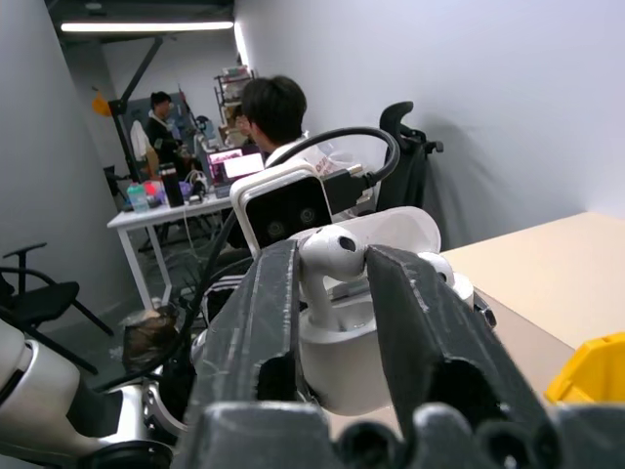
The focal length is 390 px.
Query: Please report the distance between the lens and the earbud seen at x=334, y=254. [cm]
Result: 10.0
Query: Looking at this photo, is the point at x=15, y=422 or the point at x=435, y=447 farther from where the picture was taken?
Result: point at x=15, y=422
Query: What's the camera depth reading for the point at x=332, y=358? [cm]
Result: 11.7
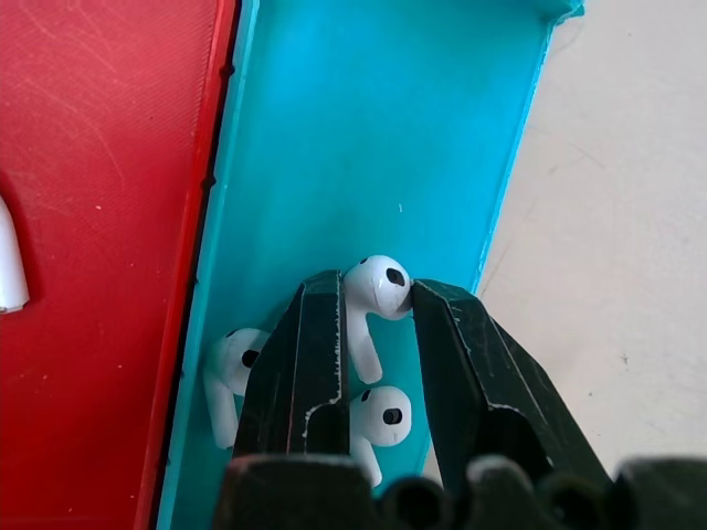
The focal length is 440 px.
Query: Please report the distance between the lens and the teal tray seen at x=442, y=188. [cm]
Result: 12.4
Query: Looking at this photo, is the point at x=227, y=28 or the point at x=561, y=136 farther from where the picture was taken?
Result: point at x=561, y=136
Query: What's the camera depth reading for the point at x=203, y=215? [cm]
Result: 8.9
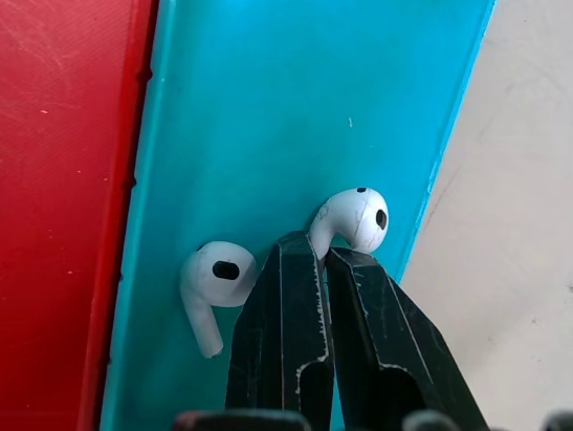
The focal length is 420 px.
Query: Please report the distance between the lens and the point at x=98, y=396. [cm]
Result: 9.5
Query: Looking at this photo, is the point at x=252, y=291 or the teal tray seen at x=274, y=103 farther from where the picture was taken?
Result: teal tray seen at x=274, y=103
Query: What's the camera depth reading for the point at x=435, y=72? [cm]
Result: 11.4
